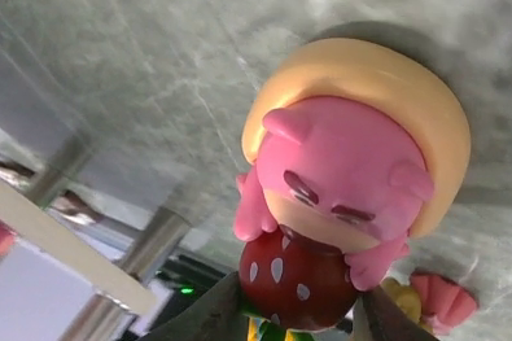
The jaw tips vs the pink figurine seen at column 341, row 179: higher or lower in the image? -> lower
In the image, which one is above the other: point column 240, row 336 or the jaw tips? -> the jaw tips
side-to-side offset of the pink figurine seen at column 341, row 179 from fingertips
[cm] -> right: 1 centimeter
